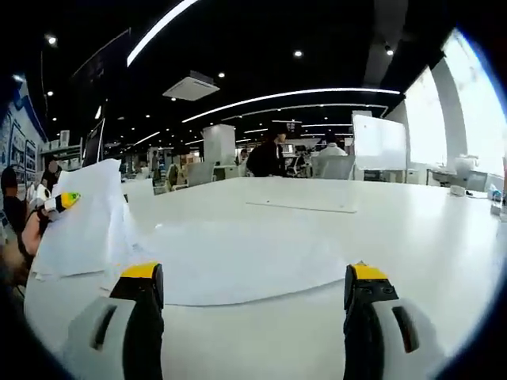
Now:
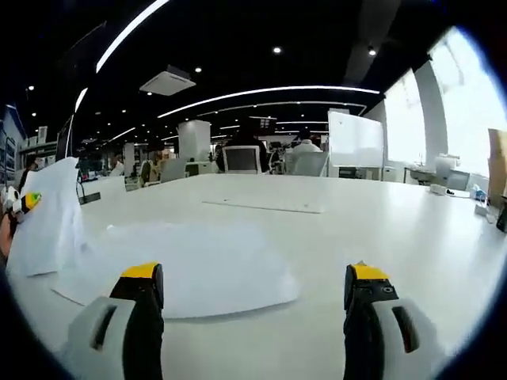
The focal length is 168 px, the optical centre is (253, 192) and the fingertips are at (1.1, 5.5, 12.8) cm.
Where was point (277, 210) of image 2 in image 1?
[307, 211]
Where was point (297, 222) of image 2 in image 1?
[325, 221]
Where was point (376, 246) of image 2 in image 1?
[398, 245]
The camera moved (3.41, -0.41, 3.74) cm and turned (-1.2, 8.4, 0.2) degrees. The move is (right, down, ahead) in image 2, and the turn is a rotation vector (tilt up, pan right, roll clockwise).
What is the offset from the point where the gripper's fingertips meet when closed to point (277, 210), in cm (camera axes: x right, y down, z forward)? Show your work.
In image 1: (307, 211)
Lens distortion: too large to triangulate
Estimated depth ≈ 34.6 cm
Right of the camera ≈ 5.0 cm
Down from the camera ≈ 3.9 cm
From the fingertips = (right, down, depth) - fingertips = (5.0, 3.9, 34.6) - (1.1, 5.5, 12.8) = (3.9, -1.6, 21.8) cm
Would closing now pinch that exact spot? no
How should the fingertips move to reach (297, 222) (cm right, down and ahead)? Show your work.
In image 1: (325, 221)
Lens distortion: small
Without the rotation = (325, 221) rotated by (1.2, -8.4, -0.2) degrees = (297, 216)
Parallax in y = 216 - 222 = -6 px, too small to triangulate
Estimated depth ≈ 28.7 cm
Right of the camera ≈ 7.8 cm
Down from the camera ≈ 5.2 cm
From the fingertips = (right, down, depth) - fingertips = (7.8, 5.2, 28.7) - (1.1, 5.5, 12.8) = (6.7, -0.3, 15.9) cm
Would closing now pinch that exact spot? no
